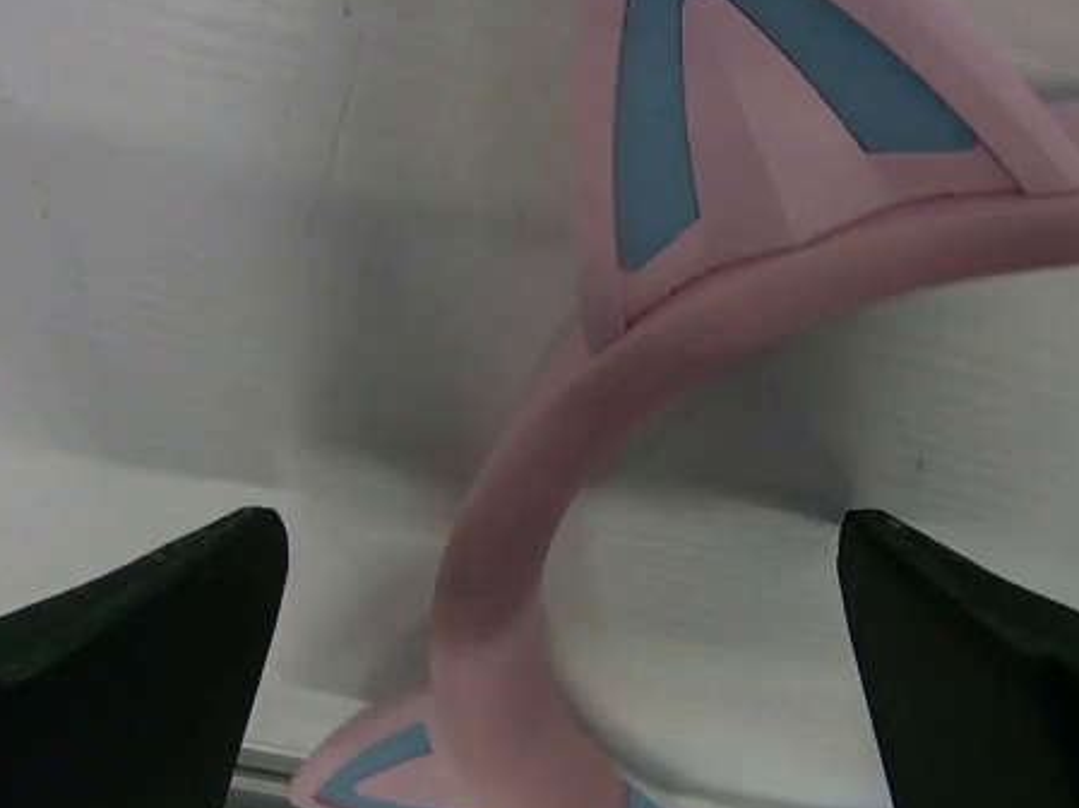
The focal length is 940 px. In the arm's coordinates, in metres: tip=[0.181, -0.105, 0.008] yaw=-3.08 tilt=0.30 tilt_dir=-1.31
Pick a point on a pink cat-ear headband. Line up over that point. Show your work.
Pink cat-ear headband: at (811, 147)
Spot straight below the gripper: (558, 527)
Offset right in the image ≈ 0.030 m
Offset up in the image ≈ 0.066 m
Image right, in the arm's axes = (cos(yaw), sin(yaw)) = (cos(-3.08), sin(-3.08)) = (-0.998, -0.062)
Image up, in the arm's axes = (-sin(yaw), cos(yaw)) = (0.062, -0.998)
Move = offset right · image right + offset up · image up = 0.030 · (-0.998, -0.062) + 0.066 · (0.062, -0.998) = (-0.026, -0.068) m
Goal = tip + move = (0.181, -0.105) + (-0.026, -0.068) = (0.155, -0.173) m
Length of the move = √((-0.026)² + (-0.068)²) = 0.073 m
Already lined up (within 0.02 m)? 0.073 ≥ 0.02, so no
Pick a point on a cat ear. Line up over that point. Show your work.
Cat ear: at (772, 85)
Spot straight below the gripper: (558, 527)
Offset right in the image ≈ 0.026 m
Offset up in the image ≈ 0.073 m
Image right, in the arm's axes = (cos(yaw), sin(yaw)) = (cos(-3.08), sin(-3.08)) = (-0.998, -0.062)
Image up, in the arm's axes = (-sin(yaw), cos(yaw)) = (0.062, -0.998)
Move = offset right · image right + offset up · image up = 0.026 · (-0.998, -0.062) + 0.073 · (0.062, -0.998) = (-0.021, -0.074) m
Goal = tip + move = (0.181, -0.105) + (-0.021, -0.074) = (0.160, -0.179) m
Length of the move = √((-0.021)² + (-0.074)²) = 0.077 m
Already lined up (within 0.02 m)? 0.077 ≥ 0.02, so no
